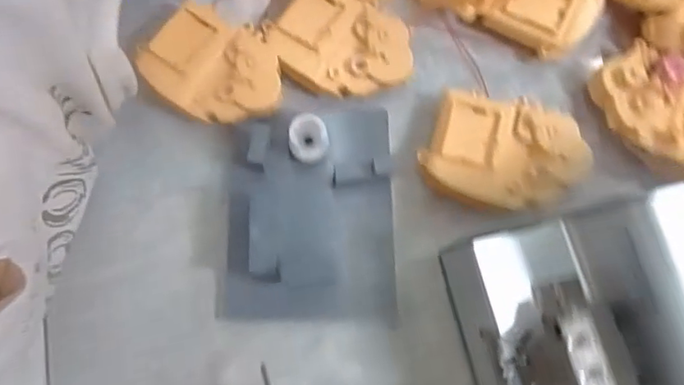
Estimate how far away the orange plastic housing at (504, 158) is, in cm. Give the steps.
Opposite edges: (429, 137), (591, 169)
Real span: about 10.9 cm
Span in pixels = sqrt((591 - 429)^2 + (169 - 137)^2) = 165 px
Focal length: about 560 px
Depth = focal length * real span / span in pixels = 560 * 10.9 / 165 = 37.0 cm
